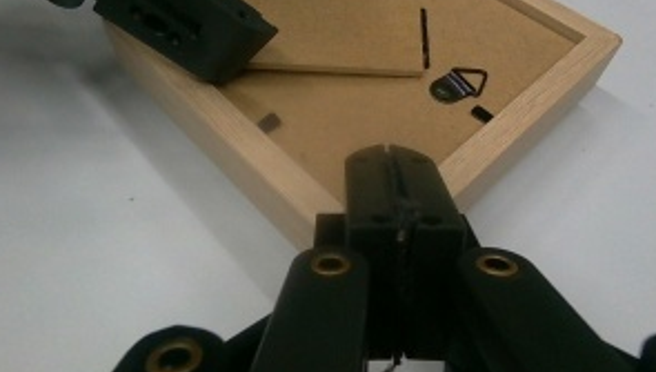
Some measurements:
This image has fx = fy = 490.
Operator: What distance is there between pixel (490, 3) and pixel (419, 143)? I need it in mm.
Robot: 71 mm
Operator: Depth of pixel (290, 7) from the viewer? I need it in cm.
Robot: 16 cm
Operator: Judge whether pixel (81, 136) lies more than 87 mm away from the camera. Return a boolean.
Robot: true
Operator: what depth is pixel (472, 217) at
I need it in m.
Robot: 0.15 m
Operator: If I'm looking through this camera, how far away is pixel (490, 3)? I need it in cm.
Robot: 17 cm
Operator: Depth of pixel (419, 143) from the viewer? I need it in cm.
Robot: 13 cm
